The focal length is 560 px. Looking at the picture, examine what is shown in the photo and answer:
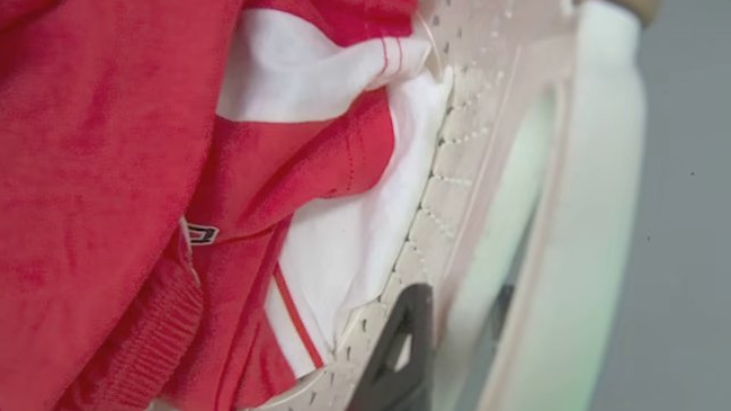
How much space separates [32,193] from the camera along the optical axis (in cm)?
19.2

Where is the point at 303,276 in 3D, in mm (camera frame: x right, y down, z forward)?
(-24, 28, 224)

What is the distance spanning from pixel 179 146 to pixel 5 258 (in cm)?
6.6

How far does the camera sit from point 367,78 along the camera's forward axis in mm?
218

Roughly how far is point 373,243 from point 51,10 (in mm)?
131

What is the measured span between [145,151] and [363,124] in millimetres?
78

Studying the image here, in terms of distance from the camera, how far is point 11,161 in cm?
19.3

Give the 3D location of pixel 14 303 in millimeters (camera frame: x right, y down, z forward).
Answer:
(-110, 31, 189)

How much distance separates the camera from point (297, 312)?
221mm

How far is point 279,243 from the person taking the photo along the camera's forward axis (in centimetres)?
22.3

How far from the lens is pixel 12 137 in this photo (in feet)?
0.632

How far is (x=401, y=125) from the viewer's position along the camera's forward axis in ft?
0.751

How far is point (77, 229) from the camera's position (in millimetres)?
188

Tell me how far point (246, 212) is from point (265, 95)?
4.2 centimetres

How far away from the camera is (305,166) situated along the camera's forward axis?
22.2 cm

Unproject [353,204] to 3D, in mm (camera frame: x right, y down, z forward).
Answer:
(-5, 0, 228)
